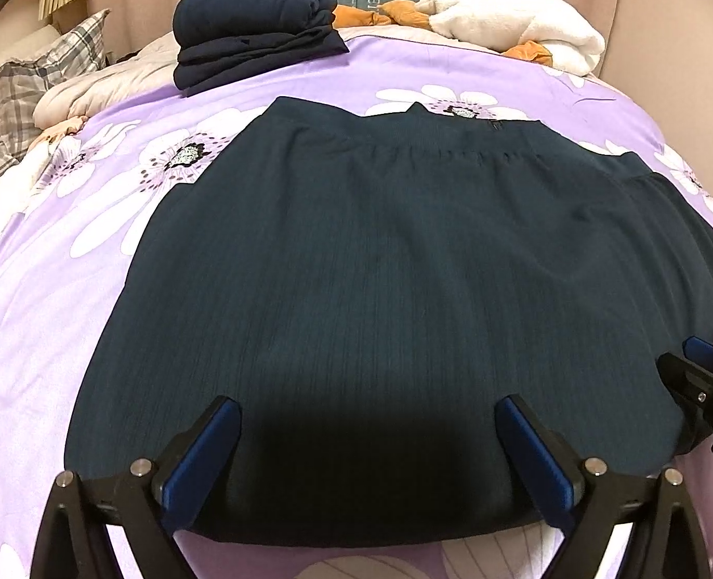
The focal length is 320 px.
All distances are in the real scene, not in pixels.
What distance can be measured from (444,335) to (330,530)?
0.087 metres

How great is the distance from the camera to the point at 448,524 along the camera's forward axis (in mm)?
84

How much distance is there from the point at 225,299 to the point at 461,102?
423 millimetres

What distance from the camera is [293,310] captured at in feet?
0.439

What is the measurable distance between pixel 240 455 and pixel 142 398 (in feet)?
0.156

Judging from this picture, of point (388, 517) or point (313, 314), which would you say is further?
point (313, 314)

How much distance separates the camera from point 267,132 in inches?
8.58

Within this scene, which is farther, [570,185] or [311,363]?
[570,185]

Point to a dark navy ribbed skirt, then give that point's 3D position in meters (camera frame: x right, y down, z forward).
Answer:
[397, 293], at (0.018, 0.002, 0.140)

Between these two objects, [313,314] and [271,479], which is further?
[313,314]

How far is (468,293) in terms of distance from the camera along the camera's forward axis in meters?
0.139

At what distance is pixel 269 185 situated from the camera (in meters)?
0.180

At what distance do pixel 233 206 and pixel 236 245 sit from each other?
0.030 metres

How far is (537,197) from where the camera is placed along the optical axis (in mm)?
197

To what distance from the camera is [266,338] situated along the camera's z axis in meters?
0.125

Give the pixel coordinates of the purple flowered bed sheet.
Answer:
(34,345)

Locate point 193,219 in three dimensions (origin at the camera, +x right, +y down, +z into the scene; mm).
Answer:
(-90, -40, 157)

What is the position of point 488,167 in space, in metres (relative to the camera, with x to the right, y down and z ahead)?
(0.099, -0.095, 0.218)

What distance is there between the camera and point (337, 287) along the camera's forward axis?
0.466ft
